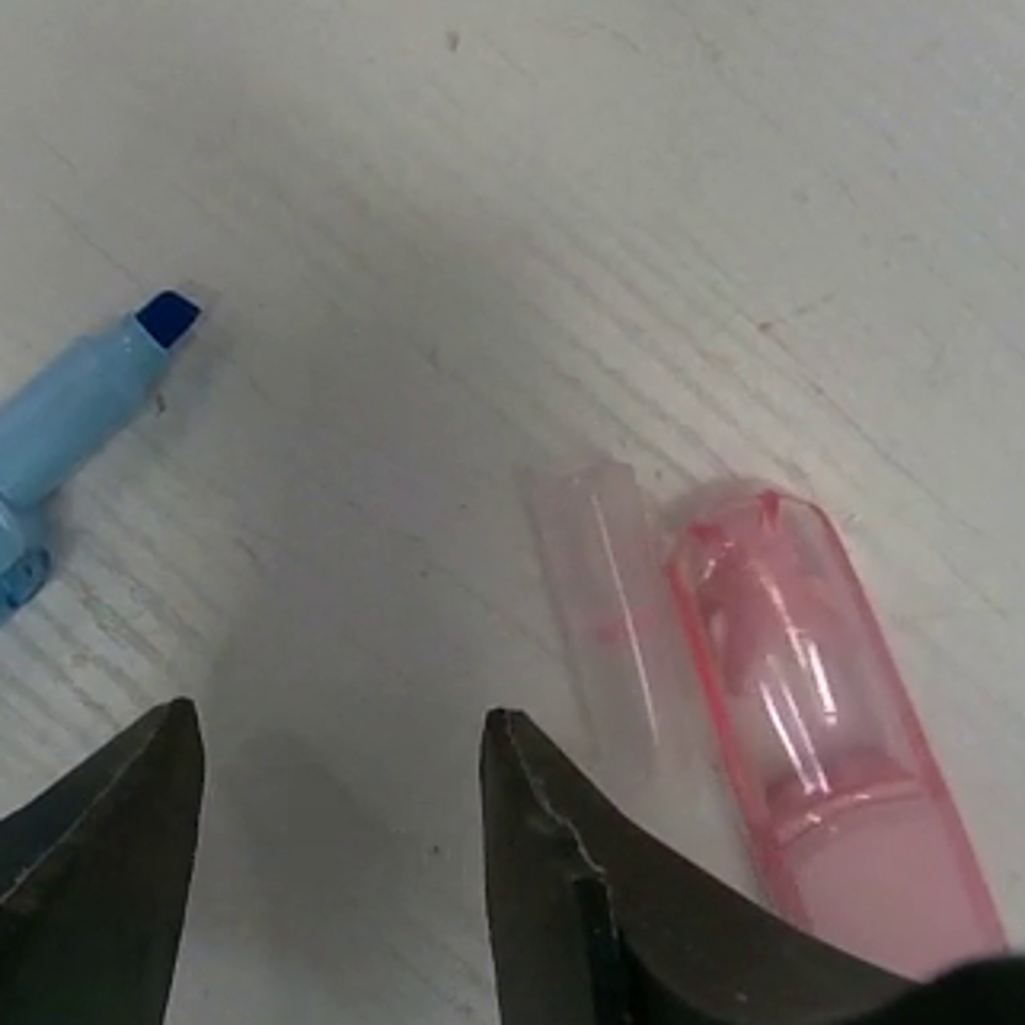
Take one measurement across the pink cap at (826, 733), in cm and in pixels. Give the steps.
True size ≈ 2.4 cm
Edge pixels: (728, 772), (909, 702)
Apparent size = √((909 - 728)² + (772 - 702)²) = 194 px
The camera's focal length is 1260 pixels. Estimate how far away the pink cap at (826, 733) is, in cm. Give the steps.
Depth = focal length × true size / apparent size = 1260 × 2.4 / 194 = 15.6 cm
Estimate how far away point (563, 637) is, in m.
0.159
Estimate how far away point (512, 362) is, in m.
0.152
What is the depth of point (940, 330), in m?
0.151
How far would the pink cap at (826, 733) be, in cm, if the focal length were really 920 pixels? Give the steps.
Depth = focal length × true size / apparent size = 920 × 2.4 / 194 = 11.4 cm
